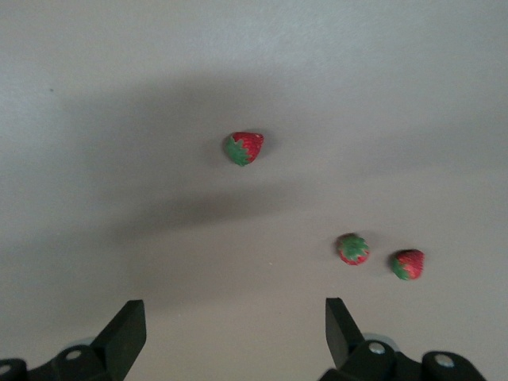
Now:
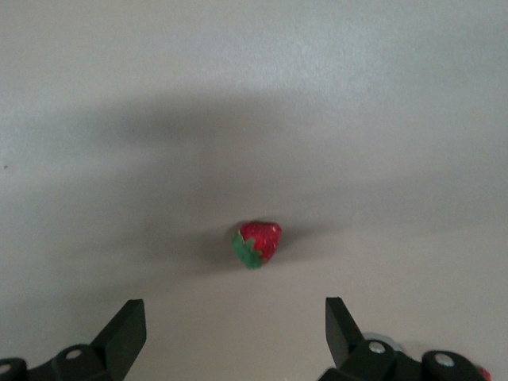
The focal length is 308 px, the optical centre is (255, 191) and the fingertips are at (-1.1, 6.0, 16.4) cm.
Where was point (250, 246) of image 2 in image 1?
[239, 145]
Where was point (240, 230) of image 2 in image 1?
[233, 136]
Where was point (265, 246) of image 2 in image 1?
[251, 145]
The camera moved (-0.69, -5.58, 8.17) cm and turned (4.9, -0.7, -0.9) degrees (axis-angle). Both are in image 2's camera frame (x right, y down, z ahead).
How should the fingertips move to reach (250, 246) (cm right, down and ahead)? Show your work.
In image 1: (239, 145)
Lens distortion: small
With the camera's turn undone = (239, 145) rotated by (-4.9, 0.7, 0.9) degrees = (243, 171)
Disparity in y = 171 - 246 = -75 px
Pixels from centre = 171 - 191 = -20 px
Depth = (focal length × move down - pixels from centre × move ahead) / disparity = (308 × (-5.58) - (-20) × 8.17) / (-75) = (-1718.64 - (-163.4)) / (-75) = -1555.24 / (-75) = 20.7 cm
Right of the camera = (x - centre x) × depth / focal length = (250 - 255) × 20.7 / 308 = -0.3 cm
Down from the camera = (y - centre y) × depth / focal length = (246 - 191) × 20.7 / 308 = 3.7 cm
From the fingertips = (right, down, depth) - fingertips = (-0.3, 3.7, 20.7) - (-1.1, 6.0, 16.4) = (0.8, -2.3, 4.3) cm
Would closing now pinch that exact spot? no
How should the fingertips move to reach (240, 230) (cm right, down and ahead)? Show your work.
In image 1: (233, 136)
Lens distortion: small
With the camera's turn undone = (233, 136) rotated by (-4.9, 0.7, 0.9) degrees = (238, 163)
Disparity in y = 163 - 230 = -67 px
Pixels from centre = 163 - 191 = -28 px
Depth = (focal length × move down - pixels from centre × move ahead) / disparity = (308 × (-5.58) - (-28) × 8.17) / (-67) = (-1718.64 - (-228.76)) / (-67) = -1489.88 / (-67) = 22.2 cm
Right of the camera = (x - centre x) × depth / focal length = (240 - 255) × 22.2 / 308 = -1.1 cm
Down from the camera = (y - centre y) × depth / focal length = (230 - 191) × 22.2 / 308 = 2.8 cm
From the fingertips = (right, down, depth) - fingertips = (-1.1, 2.8, 22.2) - (-1.1, 6.0, 16.4) = (0.0, -3.2, 5.8) cm
Would closing now pinch that exact spot? no
